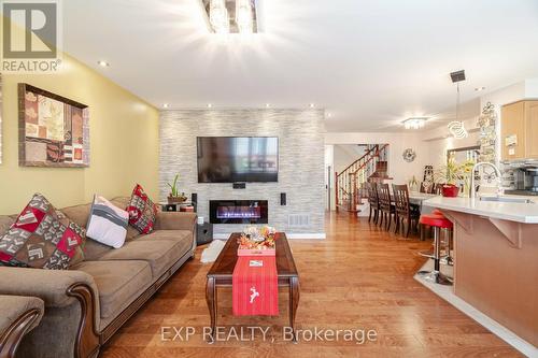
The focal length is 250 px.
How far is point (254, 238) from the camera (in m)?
2.450
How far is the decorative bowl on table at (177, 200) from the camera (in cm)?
436.7
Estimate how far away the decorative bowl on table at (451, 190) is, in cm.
297.5
